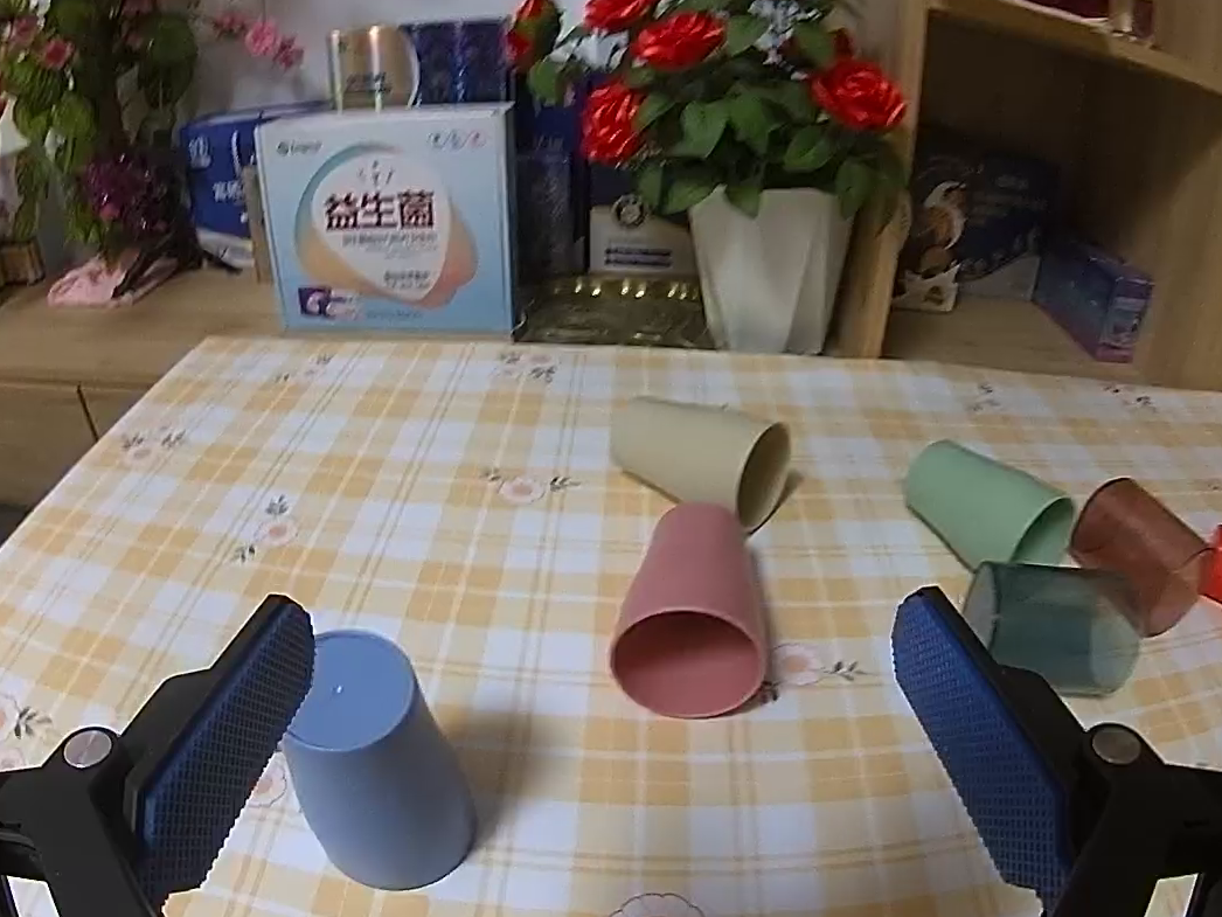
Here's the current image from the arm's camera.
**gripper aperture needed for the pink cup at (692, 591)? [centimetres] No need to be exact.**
It measures about 6cm.

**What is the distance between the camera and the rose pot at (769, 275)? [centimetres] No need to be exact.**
About 64cm.

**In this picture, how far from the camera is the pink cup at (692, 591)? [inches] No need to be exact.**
That's 12in.

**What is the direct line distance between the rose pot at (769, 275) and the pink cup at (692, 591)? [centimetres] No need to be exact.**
Estimated: 40cm.

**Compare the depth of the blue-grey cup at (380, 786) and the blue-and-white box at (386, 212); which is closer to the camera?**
The blue-grey cup is nearer the lens.

